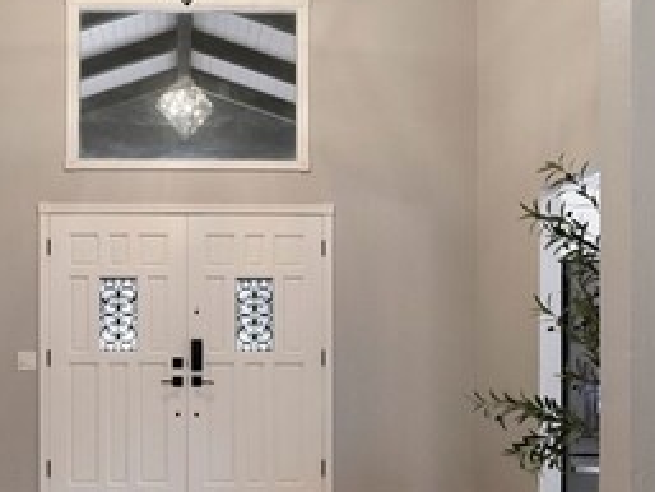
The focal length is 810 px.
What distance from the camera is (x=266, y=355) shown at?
18.1 feet

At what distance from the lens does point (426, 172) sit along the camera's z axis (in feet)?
19.1

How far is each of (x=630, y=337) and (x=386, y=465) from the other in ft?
11.6

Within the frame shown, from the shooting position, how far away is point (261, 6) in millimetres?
5807

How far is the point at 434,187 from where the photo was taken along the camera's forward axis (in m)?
5.82

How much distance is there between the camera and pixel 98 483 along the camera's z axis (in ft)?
17.1

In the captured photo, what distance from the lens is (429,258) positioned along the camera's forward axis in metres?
5.76

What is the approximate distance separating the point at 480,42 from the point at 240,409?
299 cm

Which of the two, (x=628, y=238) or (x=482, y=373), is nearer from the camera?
(x=628, y=238)

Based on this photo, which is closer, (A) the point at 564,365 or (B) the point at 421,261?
(A) the point at 564,365

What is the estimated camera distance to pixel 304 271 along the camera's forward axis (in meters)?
5.61

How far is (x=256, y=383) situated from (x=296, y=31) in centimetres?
245

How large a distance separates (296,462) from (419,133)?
95.0 inches

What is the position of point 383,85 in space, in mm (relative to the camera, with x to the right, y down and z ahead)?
(342, -1076, 5852)

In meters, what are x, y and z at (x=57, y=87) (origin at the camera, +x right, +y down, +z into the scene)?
(-1.86, -1.08, 5.46)

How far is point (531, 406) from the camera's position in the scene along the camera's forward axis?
3.39 meters

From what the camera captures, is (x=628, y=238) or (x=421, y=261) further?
(x=421, y=261)

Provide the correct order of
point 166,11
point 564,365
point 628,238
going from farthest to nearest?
1. point 166,11
2. point 564,365
3. point 628,238

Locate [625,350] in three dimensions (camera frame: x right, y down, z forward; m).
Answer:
(0.78, 0.29, 2.30)

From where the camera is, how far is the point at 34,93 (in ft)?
17.8

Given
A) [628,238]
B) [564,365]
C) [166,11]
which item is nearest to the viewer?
[628,238]

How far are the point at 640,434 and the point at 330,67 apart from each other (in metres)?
4.04

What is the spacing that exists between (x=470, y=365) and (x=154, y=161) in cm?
258
